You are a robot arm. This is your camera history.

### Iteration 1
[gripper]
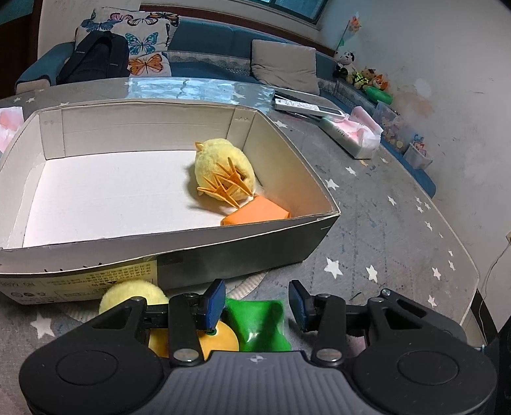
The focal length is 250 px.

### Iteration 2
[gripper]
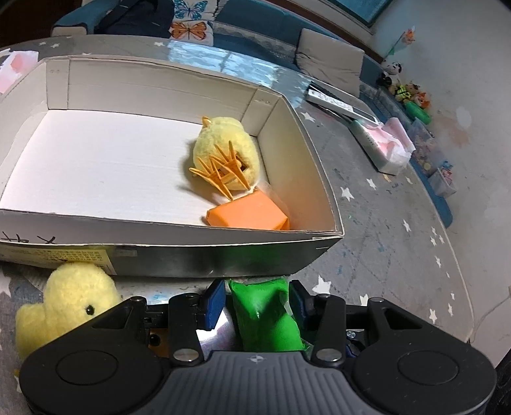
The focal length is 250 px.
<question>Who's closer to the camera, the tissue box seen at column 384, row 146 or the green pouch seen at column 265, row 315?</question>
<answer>The green pouch</answer>
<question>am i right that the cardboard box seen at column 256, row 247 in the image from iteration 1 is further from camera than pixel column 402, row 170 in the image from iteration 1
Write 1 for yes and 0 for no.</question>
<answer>0</answer>
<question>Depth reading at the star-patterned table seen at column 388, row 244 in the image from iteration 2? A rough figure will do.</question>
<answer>12 inches</answer>
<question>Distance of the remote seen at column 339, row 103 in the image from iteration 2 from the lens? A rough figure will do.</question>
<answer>17 inches</answer>
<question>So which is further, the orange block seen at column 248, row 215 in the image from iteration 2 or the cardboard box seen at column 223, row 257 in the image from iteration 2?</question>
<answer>The orange block</answer>
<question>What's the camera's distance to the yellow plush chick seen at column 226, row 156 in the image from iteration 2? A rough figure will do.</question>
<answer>7 inches</answer>
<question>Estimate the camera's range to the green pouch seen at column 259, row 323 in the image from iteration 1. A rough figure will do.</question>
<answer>6 inches</answer>
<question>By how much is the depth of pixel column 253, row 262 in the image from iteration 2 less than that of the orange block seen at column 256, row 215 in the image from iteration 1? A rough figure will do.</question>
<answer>3 inches</answer>
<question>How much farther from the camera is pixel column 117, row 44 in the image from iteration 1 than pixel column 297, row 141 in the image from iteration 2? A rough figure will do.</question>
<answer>27 inches</answer>
